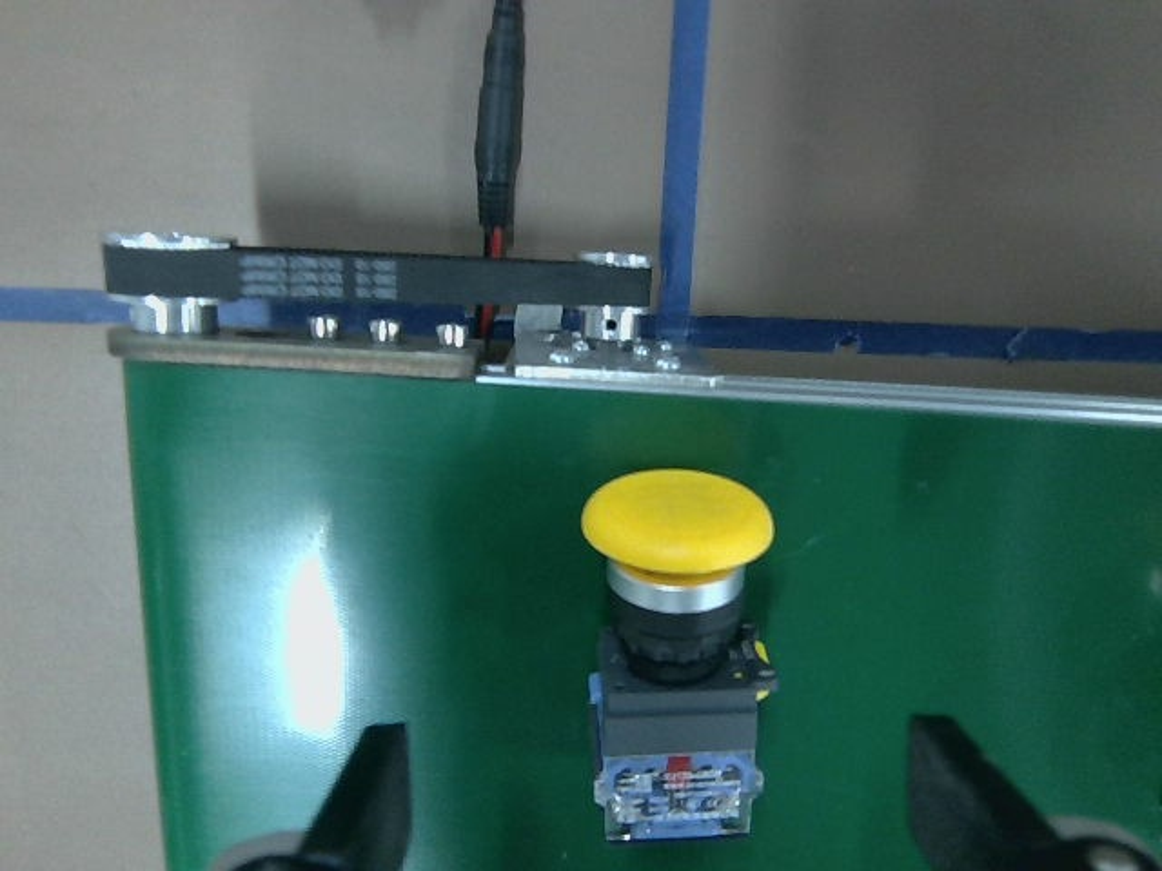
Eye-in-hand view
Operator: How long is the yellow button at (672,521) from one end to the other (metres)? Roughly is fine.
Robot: Around 0.04 m long.
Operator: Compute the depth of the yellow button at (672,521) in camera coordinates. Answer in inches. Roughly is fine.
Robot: About 7 in from the camera.
